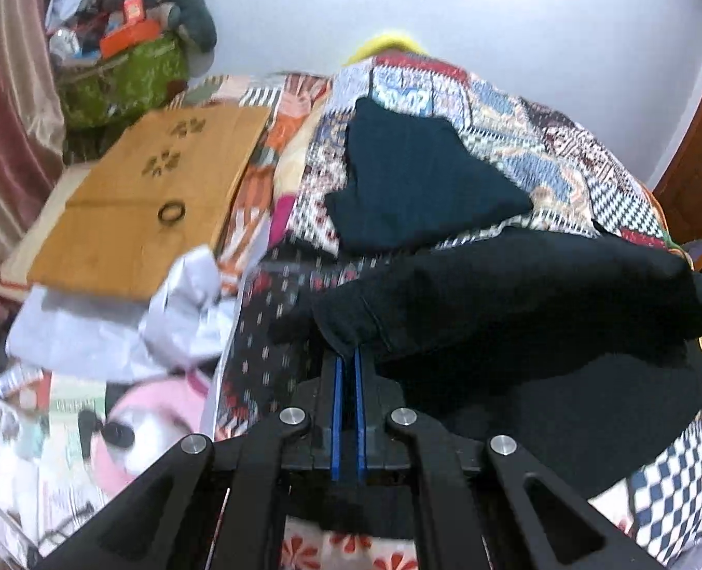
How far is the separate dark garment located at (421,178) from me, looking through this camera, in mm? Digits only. 412
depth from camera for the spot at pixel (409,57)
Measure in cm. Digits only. 63.5
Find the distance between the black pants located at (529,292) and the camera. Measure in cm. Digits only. 13.7
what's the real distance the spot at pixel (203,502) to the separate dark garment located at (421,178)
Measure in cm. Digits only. 42.7
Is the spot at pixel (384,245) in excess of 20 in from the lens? no
